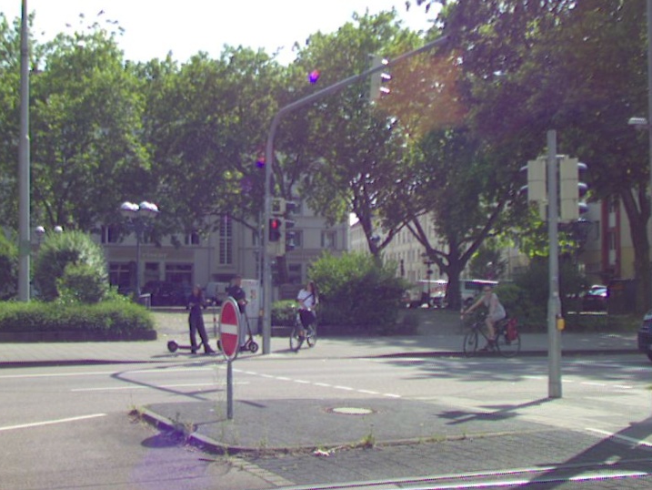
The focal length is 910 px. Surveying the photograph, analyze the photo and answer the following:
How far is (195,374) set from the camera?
17.2 m

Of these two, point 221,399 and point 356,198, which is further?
point 356,198

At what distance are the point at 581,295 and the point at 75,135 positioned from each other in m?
29.4

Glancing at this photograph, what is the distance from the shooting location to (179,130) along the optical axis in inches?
2598

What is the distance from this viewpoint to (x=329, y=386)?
579 inches

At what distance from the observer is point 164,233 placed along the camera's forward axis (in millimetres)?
49576

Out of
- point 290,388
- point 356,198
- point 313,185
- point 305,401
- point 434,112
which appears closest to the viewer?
point 305,401

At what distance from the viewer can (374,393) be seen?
13.3 meters

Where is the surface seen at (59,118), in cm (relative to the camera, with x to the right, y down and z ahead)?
(-1464, -675, 4841)

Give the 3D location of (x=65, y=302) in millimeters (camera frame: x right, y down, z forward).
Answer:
(-7323, 1581, 24871)

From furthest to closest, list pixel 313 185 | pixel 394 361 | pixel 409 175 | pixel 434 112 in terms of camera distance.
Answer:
pixel 313 185 > pixel 409 175 > pixel 434 112 > pixel 394 361

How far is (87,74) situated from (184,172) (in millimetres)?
10466

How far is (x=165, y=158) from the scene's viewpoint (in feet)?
188

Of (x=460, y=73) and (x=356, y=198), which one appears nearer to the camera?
(x=460, y=73)

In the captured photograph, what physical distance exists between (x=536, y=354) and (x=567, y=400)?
1174cm

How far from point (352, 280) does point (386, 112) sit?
28440 mm

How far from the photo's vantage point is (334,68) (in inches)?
2126

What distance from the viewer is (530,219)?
51286 mm

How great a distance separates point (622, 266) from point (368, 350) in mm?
52121

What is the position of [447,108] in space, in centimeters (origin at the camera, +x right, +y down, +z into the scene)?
(581, -651, 4597)

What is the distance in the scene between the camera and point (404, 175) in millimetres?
54036

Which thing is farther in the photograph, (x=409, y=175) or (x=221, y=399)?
(x=409, y=175)

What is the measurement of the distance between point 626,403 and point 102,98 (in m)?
42.0
